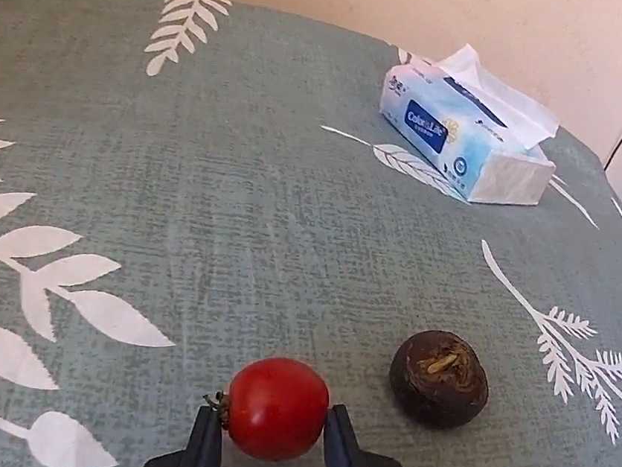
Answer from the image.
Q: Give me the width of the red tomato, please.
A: 29mm
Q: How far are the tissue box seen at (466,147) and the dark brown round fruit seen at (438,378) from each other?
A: 185mm
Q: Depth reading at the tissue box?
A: 269mm
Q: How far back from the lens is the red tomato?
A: 113mm
